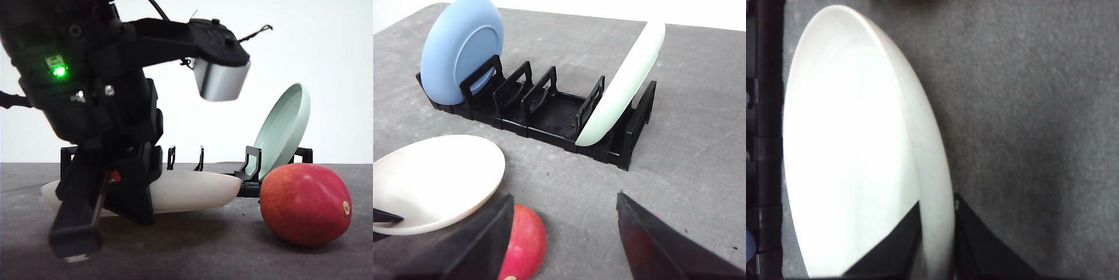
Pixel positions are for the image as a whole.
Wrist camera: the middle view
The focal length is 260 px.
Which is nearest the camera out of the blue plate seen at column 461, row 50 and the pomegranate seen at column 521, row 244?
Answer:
The pomegranate.
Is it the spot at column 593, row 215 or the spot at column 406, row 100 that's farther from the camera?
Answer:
The spot at column 406, row 100.
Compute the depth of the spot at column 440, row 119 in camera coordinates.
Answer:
0.504 meters.
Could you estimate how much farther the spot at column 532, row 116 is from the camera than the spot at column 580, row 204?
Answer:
0.096 meters.
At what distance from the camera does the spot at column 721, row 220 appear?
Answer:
0.319 meters.
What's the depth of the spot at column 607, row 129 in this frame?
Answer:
0.314 meters.
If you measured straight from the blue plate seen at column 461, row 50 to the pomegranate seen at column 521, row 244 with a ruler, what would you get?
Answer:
0.298 meters.
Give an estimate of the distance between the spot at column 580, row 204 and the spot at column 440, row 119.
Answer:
0.324 meters.
